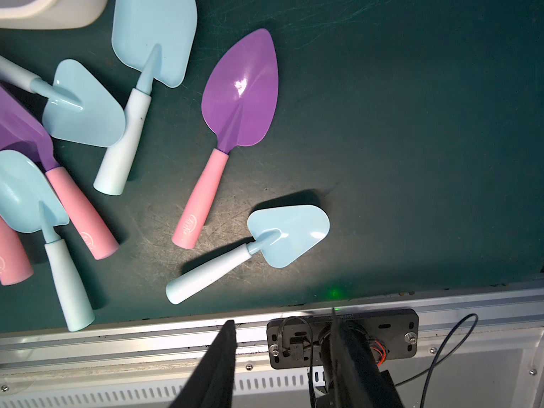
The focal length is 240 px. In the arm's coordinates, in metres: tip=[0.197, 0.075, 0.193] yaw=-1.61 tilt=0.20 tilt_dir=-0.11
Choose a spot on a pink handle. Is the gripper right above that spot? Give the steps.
Pink handle: at (187, 233)
Going straight down, the gripper lands at: (277, 207)
Error right in the image ≈ -0.093 m
Error up in the image ≈ -0.020 m
Image right, in the arm's axes = (cos(yaw), sin(yaw)) = (cos(-1.61), sin(-1.61)) = (-0.039, -0.999)
Image up, in the arm's axes = (-sin(yaw), cos(yaw)) = (0.999, -0.039)
Move = error right * image right + error up * image up = -0.093 * (-0.039, -0.999) + (-0.020) * (0.999, -0.039) = (-0.016, 0.094) m
Target = tip + move = (0.197, 0.075) + (-0.016, 0.094) = (0.181, 0.169) m
Distance to move = sqrt((-0.016)^2 + 0.094^2) = 0.095 m
Lined up (within 0.02 m)? 0.095 >= 0.02, so no
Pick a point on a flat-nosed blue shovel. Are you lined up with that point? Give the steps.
Flat-nosed blue shovel: at (286, 228)
Going straight down, the gripper lands at: (277, 207)
Error right in the image ≈ 0.011 m
Error up in the image ≈ -0.024 m
Image right, in the arm's axes = (cos(yaw), sin(yaw)) = (cos(-1.61), sin(-1.61)) = (-0.039, -0.999)
Image up, in the arm's axes = (-sin(yaw), cos(yaw)) = (0.999, -0.039)
Move = error right * image right + error up * image up = 0.011 * (-0.039, -0.999) + (-0.024) * (0.999, -0.039) = (-0.024, -0.010) m
Target = tip + move = (0.197, 0.075) + (-0.024, -0.010) = (0.173, 0.065) m
Distance to move = sqrt((-0.024)^2 + (-0.010)^2) = 0.026 m
Lined up (within 0.02 m)? 0.026 >= 0.02, so no
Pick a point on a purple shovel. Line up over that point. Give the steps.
Purple shovel: at (241, 88)
Going straight down, the gripper lands at: (277, 207)
Error right in the image ≈ -0.036 m
Error up in the image ≈ 0.114 m
Image right, in the arm's axes = (cos(yaw), sin(yaw)) = (cos(-1.61), sin(-1.61)) = (-0.039, -0.999)
Image up, in the arm's axes = (-sin(yaw), cos(yaw)) = (0.999, -0.039)
Move = error right * image right + error up * image up = -0.036 * (-0.039, -0.999) + 0.114 * (0.999, -0.039) = (0.115, 0.032) m
Target = tip + move = (0.197, 0.075) + (0.115, 0.032) = (0.312, 0.107) m
Distance to move = sqrt(0.115^2 + 0.032^2) = 0.119 m
Already lined up (within 0.02 m)? 0.119 >= 0.02, so no
